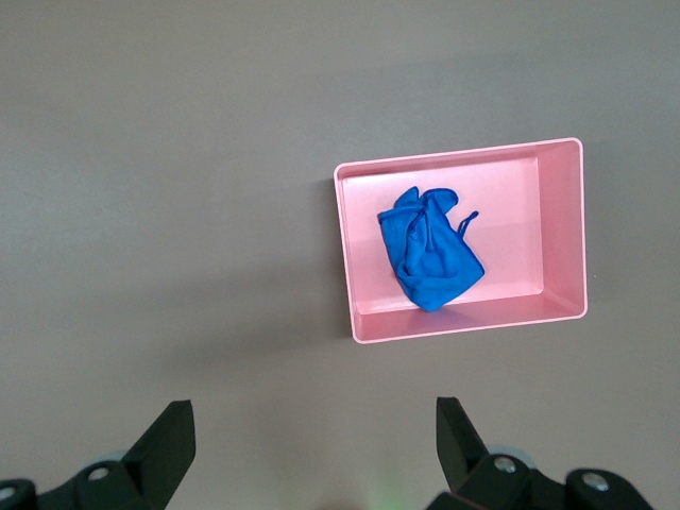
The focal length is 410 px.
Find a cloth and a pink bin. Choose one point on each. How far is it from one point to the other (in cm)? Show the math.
Cloth: at (436, 266), depth: about 62.1 cm
Pink bin: at (525, 186), depth: about 62.4 cm
Difference in the image plane: about 18.4 cm
Depth difference = 62.4 - 62.1 = 0.3 cm
Total distance = sqrt(difference in the image plane^2 + depth difference^2) = sqrt(18.4^2 + 0.3^2) = 18.4 cm
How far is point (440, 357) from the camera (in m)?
0.67
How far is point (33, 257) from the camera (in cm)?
63.6
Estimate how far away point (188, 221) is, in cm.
62.9
